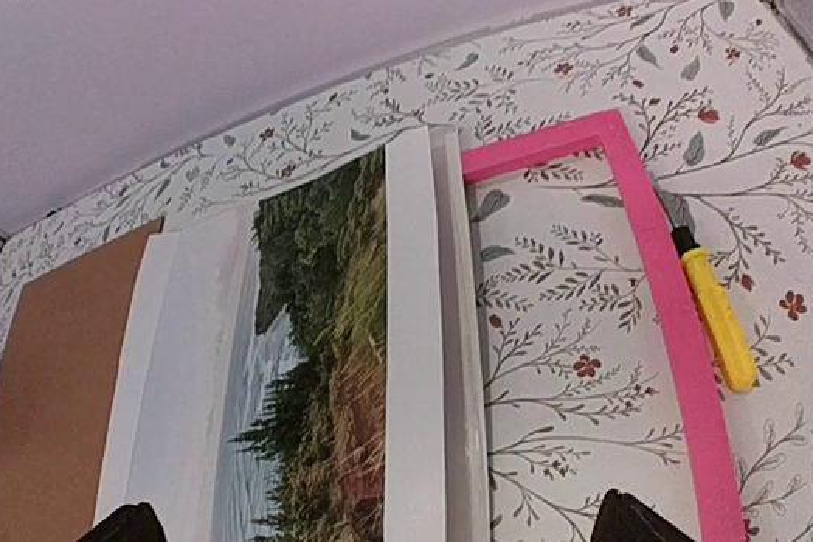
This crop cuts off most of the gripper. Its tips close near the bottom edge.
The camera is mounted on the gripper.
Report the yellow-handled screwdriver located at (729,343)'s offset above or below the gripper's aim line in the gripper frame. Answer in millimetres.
43 millimetres down
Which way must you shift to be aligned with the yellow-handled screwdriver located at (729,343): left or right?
right
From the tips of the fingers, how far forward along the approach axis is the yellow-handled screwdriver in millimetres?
around 123 millimetres
